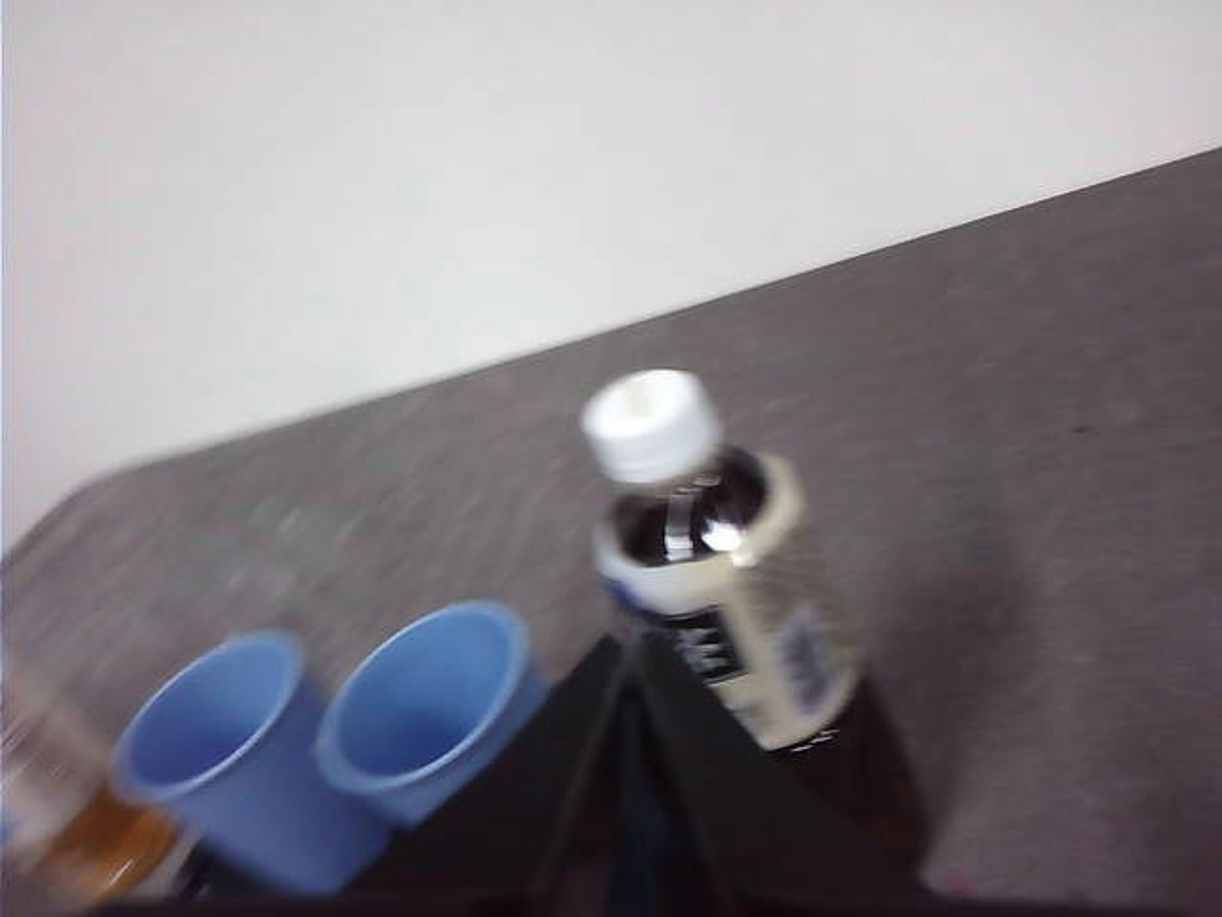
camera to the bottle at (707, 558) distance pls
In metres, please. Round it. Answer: About 0.23 metres.
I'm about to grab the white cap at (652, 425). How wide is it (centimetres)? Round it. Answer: About 3 centimetres.
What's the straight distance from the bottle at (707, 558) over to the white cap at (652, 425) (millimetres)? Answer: About 39 millimetres.
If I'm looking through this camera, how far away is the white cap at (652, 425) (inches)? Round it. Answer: About 9 inches.
